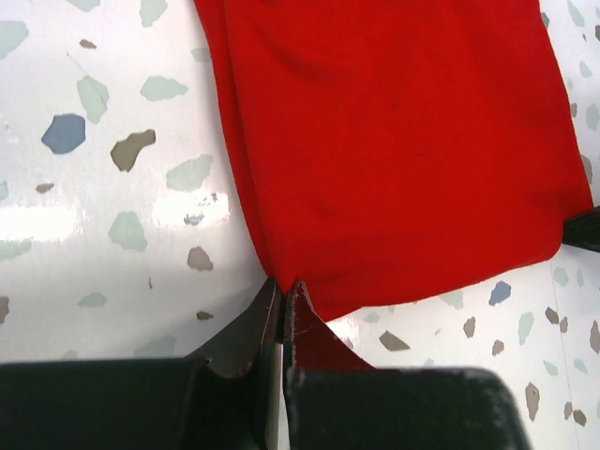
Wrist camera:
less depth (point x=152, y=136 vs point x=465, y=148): Point x=152, y=136
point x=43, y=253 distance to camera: 12 centimetres
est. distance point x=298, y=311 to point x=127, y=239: 7 centimetres
